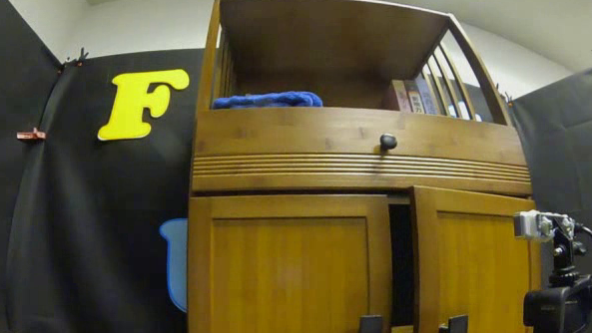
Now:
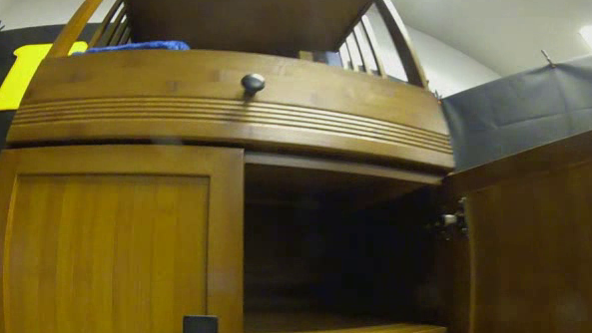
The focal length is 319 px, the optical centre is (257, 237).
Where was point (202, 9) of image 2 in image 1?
[298, 42]
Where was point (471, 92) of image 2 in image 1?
[538, 94]
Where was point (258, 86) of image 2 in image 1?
[391, 143]
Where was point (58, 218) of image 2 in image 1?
[255, 252]
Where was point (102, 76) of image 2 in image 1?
[264, 133]
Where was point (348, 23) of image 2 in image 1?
[428, 48]
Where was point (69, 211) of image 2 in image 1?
[263, 247]
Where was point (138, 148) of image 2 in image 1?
[313, 197]
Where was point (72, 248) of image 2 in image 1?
[269, 274]
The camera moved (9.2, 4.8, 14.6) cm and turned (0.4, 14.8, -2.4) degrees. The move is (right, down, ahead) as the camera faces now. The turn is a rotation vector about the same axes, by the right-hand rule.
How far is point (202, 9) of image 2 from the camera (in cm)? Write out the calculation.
In image 1: (298, 42)
Lens distortion: too large to triangulate
Depth ≈ 63.6 cm
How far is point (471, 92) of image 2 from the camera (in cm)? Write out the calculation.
In image 1: (538, 94)
Lens distortion: too large to triangulate
Depth ≈ 111.5 cm
